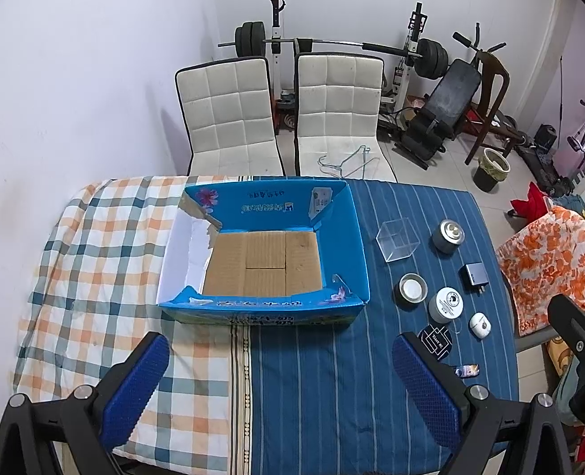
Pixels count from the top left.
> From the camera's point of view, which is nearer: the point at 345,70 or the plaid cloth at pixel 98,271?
The plaid cloth at pixel 98,271.
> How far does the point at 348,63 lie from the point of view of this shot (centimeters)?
98.7cm.
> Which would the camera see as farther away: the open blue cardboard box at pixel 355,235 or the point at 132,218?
The point at 132,218.
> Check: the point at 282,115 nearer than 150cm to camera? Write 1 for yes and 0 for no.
0
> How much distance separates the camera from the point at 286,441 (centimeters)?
36.6cm.
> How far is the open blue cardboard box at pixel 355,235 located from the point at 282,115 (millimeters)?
1757mm.
